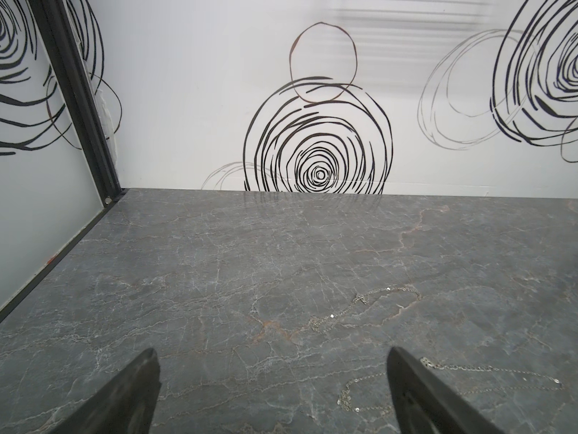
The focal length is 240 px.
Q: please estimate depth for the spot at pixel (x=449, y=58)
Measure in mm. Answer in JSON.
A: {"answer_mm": 453}
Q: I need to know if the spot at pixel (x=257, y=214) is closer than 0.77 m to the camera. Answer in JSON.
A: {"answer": true}
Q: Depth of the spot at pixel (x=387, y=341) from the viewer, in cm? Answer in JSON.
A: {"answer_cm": 24.5}
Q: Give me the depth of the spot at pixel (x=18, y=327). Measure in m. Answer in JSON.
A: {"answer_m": 0.215}
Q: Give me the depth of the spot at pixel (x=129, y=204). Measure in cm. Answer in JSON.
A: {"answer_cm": 40.0}
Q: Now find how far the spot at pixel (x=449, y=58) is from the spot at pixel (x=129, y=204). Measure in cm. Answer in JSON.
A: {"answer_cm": 61.2}
